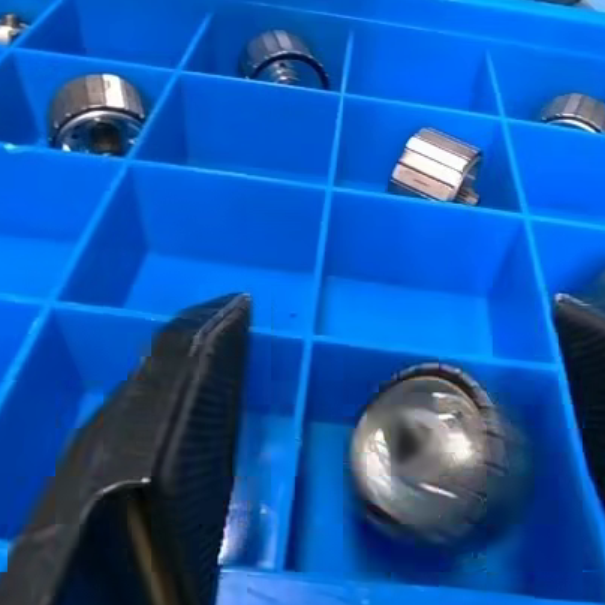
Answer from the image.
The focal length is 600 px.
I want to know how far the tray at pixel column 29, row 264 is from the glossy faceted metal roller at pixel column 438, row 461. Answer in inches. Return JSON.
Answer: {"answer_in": 5.1}
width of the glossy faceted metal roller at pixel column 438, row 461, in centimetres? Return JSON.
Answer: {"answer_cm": 3.2}
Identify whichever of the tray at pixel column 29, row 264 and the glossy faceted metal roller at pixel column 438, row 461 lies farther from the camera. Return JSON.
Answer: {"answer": "tray"}
